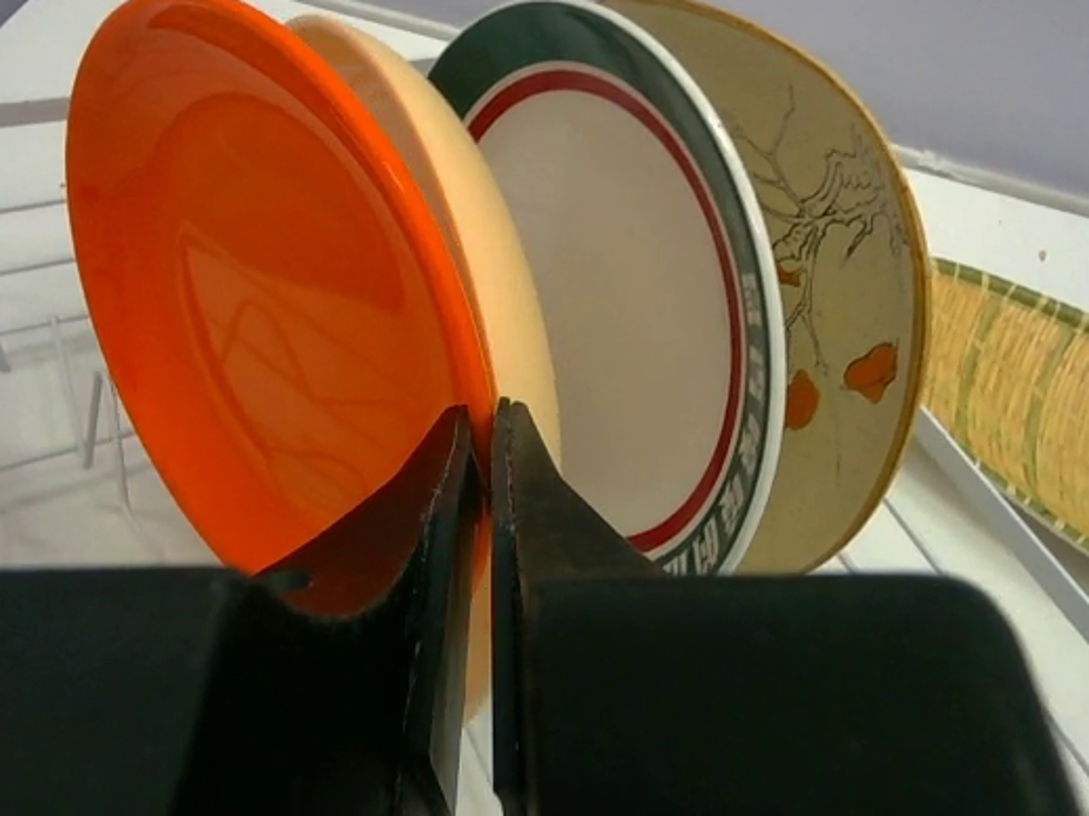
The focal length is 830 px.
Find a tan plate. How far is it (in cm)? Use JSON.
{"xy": [844, 229], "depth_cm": 23.1}
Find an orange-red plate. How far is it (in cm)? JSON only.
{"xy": [282, 307], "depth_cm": 19.9}
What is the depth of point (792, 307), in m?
0.256
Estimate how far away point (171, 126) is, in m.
0.189
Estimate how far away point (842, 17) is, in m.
0.541
